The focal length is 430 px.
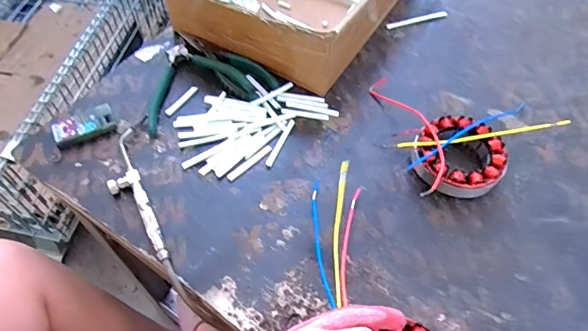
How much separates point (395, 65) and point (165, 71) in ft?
0.934

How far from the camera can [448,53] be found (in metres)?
0.563

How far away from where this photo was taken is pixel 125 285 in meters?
0.952

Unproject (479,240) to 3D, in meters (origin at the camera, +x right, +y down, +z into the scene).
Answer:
(0.173, 0.071, 0.416)

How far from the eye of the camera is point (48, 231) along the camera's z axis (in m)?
0.908

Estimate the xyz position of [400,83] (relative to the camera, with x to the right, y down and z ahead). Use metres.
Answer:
(0.126, -0.098, 0.522)

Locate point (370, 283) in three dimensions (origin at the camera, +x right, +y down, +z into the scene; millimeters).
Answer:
(68, 106, 389)

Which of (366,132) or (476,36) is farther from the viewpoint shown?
(476,36)

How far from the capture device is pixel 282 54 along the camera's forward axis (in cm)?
49.6

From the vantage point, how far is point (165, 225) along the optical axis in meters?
0.406

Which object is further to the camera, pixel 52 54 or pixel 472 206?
pixel 52 54

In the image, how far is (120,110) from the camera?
0.480 metres

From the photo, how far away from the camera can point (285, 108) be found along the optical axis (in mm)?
494

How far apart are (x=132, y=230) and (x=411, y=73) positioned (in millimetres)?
372

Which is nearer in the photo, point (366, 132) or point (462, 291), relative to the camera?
point (462, 291)

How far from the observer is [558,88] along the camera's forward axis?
539 millimetres

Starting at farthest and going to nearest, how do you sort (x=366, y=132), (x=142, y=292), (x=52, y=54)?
(x=52, y=54) > (x=142, y=292) > (x=366, y=132)

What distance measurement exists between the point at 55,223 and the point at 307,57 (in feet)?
2.397

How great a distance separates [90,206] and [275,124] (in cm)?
21.4

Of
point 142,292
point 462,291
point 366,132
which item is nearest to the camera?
point 462,291

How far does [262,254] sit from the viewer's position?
39.9 centimetres

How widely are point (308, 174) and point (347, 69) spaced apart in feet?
0.563

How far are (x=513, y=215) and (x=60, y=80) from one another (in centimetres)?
77.3
